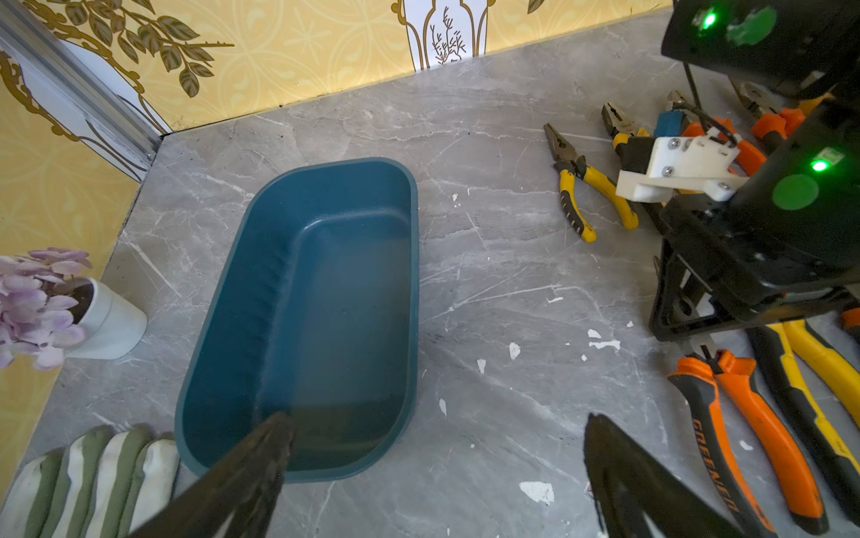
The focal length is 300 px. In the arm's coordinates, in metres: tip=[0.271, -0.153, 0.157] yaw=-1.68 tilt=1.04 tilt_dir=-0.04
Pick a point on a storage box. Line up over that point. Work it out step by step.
Storage box: at (303, 303)
Spot straight below the gripper: (457, 448)
Offset right in the picture: about -0.148 m
Offset up in the picture: about 0.118 m
Picture right, in the arm's axes = (cos(yaw), sin(yaw)) = (cos(-1.68), sin(-1.68)) = (-0.109, -0.994)
Picture up, in the arm's axes = (-sin(yaw), cos(yaw)) = (0.994, -0.109)
Move = offset right * picture right + offset up * picture up = -0.148 * (-0.109, -0.994) + 0.118 * (0.994, -0.109) = (0.133, 0.134) m
New position = tip + move = (0.271, -0.153) + (0.133, 0.134) = (0.404, -0.019) m
Distance to move = sqrt(0.133^2 + 0.134^2) = 0.189 m
Lined up already (within 0.02 m)? 0.189 >= 0.02, so no
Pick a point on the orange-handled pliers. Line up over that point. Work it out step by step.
Orange-handled pliers: at (763, 428)
Spot straight below the gripper: (457, 448)
Offset right in the picture: about 0.200 m
Offset up in the picture: about 0.008 m
Picture right, in the arm's axes = (cos(yaw), sin(yaw)) = (cos(-1.68), sin(-1.68)) = (-0.109, -0.994)
Picture up, in the arm's axes = (-sin(yaw), cos(yaw)) = (0.994, -0.109)
Move = offset right * picture right + offset up * picture up = 0.200 * (-0.109, -0.994) + 0.008 * (0.994, -0.109) = (-0.014, -0.200) m
New position = tip + move = (0.271, -0.153) + (-0.014, -0.200) = (0.257, -0.353) m
Distance to move = sqrt((-0.014)^2 + (-0.200)^2) = 0.200 m
Lined up already (within 0.02 m)? 0.200 >= 0.02, so no
